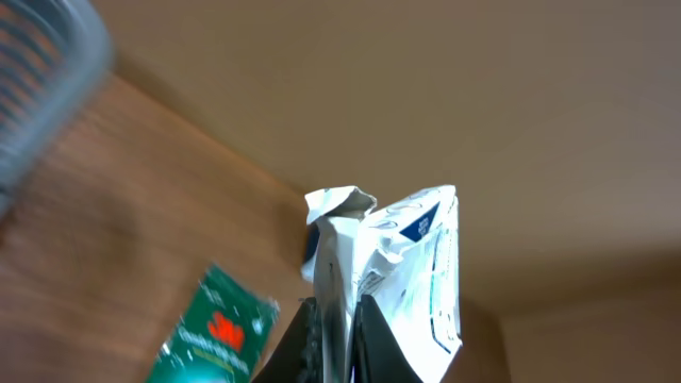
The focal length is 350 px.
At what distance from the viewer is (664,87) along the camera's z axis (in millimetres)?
473

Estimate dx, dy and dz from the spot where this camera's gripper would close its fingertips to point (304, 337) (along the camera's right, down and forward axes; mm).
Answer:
(-7, -4, -24)

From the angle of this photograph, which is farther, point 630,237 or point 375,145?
point 630,237

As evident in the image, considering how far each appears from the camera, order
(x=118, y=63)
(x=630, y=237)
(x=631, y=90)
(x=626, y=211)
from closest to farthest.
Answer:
1. (x=631, y=90)
2. (x=118, y=63)
3. (x=626, y=211)
4. (x=630, y=237)

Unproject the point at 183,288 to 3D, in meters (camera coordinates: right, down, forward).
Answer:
(-0.227, 0.139, 0.494)

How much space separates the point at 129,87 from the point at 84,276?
1.061 ft

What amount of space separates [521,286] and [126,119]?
3.278 ft

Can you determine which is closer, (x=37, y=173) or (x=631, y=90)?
(x=37, y=173)

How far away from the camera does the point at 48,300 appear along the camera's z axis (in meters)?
0.388

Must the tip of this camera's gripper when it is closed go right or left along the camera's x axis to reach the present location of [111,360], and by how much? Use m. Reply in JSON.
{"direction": "left", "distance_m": 0.270}

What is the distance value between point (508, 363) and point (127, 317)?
3.379ft

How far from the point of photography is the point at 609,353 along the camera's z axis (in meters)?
0.853

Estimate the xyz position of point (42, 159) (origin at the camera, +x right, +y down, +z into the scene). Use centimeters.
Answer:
(-39.1, -4.3, 44.6)

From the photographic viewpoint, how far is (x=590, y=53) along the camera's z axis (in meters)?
0.452

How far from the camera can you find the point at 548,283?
907mm

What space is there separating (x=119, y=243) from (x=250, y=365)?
0.819 feet

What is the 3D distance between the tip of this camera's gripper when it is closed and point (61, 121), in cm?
23.0

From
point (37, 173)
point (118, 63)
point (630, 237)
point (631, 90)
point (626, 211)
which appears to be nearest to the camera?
point (37, 173)

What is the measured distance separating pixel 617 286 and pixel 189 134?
107.5cm

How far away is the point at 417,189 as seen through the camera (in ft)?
2.288

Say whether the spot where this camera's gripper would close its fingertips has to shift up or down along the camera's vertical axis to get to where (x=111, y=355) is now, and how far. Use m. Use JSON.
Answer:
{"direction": "down", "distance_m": 0.160}

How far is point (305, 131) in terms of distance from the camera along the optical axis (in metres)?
0.617

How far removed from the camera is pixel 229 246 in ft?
1.876

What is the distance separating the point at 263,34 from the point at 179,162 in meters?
0.254

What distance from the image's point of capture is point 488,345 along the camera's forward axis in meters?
0.993

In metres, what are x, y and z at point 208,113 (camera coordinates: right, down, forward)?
(-0.237, -0.140, 0.612)
